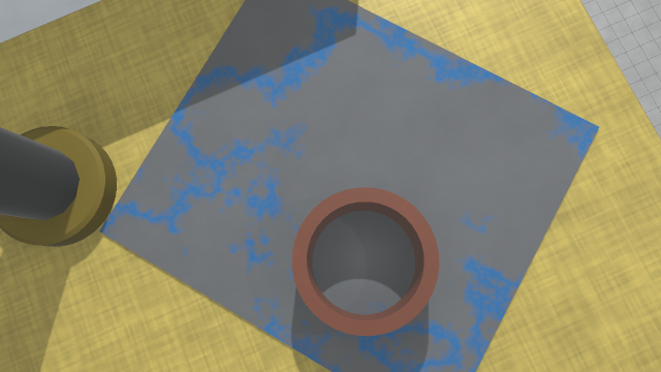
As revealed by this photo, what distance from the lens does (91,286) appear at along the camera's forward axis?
1.280ft

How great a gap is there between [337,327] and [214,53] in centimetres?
23.5

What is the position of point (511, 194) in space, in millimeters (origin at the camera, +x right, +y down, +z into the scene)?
(135, 7, 386)

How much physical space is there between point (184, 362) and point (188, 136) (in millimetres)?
169

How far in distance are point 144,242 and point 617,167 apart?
14.18 inches

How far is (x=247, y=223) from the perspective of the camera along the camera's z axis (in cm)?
39.1

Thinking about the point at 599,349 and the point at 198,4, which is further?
the point at 198,4

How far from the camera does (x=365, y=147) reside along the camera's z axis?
0.397 meters

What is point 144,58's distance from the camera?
0.419m

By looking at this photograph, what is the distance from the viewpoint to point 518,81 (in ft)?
1.321

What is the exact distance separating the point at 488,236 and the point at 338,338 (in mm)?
133

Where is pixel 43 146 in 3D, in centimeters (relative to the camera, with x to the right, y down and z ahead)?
(-19.9, -2.8, 36.0)

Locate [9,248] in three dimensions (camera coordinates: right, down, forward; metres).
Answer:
(-0.246, 0.048, 0.398)

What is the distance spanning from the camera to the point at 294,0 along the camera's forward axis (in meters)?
0.420

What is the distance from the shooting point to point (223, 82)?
41.1 centimetres

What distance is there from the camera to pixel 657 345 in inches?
14.40

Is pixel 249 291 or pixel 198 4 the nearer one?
pixel 249 291

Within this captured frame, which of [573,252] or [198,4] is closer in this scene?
[573,252]

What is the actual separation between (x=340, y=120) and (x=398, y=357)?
0.592 feet

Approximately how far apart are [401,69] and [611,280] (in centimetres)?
22.0

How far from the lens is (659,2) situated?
1227 mm
